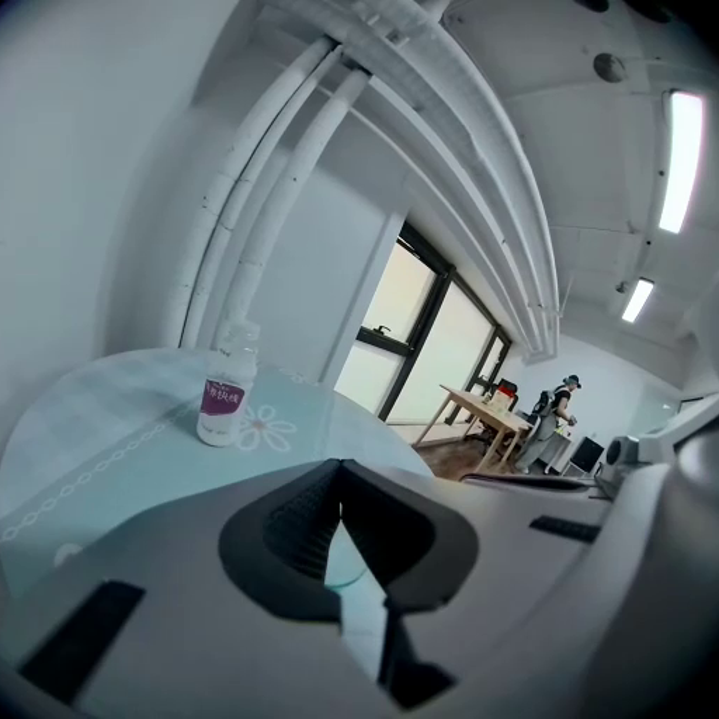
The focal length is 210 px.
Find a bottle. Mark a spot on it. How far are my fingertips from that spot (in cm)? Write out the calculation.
Where the fingertips would meet: pixel (347, 456), depth ≈ 11.0 cm
Bottle: pixel (232, 371), depth ≈ 26.2 cm
Forward = object depth − fingertip depth = 26.2 − 11.0 = 15.2 cm
Right of the fingertips ≈ -14.0 cm
Down from the fingertips ≈ -3.7 cm
Distance = √(forward² + right² + down²) = √(15.2² + (-14.0)² + (-3.7)²) = 21.0 cm
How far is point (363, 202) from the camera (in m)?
0.87
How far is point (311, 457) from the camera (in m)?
0.36
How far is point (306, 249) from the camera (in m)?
0.85
